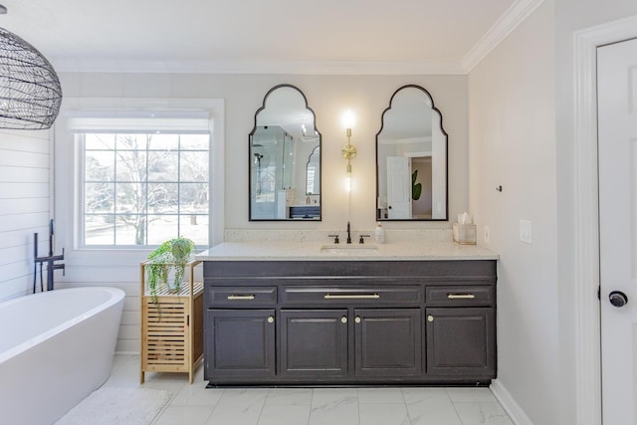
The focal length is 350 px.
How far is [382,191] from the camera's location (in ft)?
9.77

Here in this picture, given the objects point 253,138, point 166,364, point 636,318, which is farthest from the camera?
point 253,138

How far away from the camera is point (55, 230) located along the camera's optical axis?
295 cm

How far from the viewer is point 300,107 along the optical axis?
297 centimetres

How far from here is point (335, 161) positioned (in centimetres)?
299

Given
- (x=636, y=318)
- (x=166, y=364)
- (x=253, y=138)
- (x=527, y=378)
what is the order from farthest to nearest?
(x=253, y=138) > (x=166, y=364) > (x=527, y=378) > (x=636, y=318)

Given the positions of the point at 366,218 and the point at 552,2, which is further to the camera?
the point at 366,218

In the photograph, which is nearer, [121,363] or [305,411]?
[305,411]

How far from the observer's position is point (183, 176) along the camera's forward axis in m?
3.11

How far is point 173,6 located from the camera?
6.81 ft

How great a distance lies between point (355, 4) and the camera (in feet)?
6.70

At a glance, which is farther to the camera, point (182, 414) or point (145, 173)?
point (145, 173)

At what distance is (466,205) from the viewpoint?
2955 mm

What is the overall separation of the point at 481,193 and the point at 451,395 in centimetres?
145

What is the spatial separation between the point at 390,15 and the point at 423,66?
0.87m

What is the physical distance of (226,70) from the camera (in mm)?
2951

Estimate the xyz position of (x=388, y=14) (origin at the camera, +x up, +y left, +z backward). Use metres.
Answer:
(1.21, -0.43, -2.15)

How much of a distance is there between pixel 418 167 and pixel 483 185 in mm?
531

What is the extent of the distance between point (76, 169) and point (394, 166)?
273 cm

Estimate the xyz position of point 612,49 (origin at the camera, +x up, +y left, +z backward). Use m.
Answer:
(0.71, -1.29, -1.54)

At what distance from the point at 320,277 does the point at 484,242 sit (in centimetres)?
127

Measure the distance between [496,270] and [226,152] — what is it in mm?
2266

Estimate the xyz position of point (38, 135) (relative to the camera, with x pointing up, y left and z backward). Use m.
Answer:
(0.63, 2.30, -2.88)
